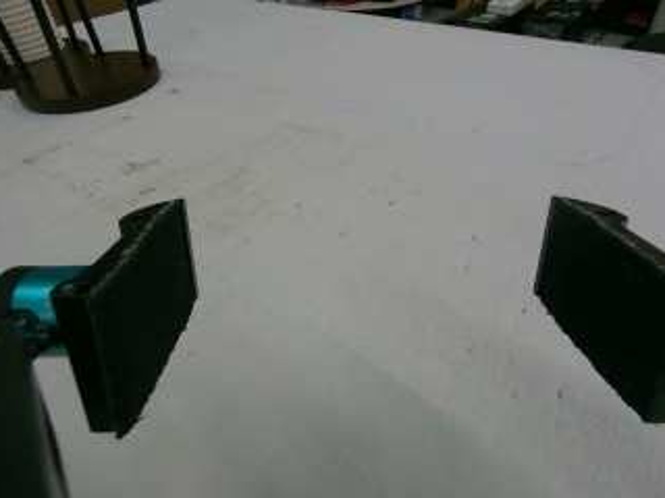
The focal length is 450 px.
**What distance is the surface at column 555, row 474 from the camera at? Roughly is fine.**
12 cm

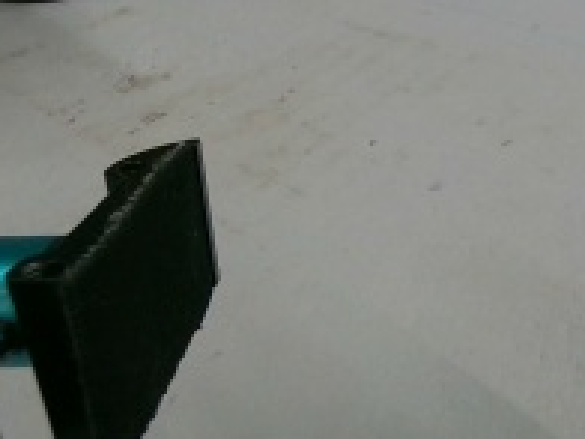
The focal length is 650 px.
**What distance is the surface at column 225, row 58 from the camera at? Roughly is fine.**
27 cm

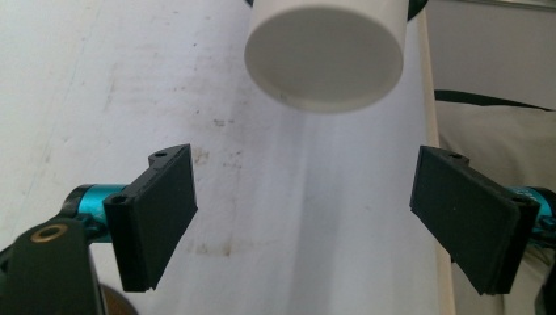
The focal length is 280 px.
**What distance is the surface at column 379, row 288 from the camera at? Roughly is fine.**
18 cm

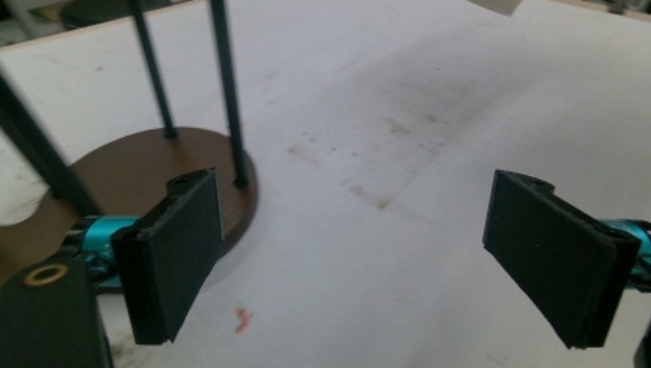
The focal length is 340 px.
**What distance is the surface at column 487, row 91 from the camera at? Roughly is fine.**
28 cm

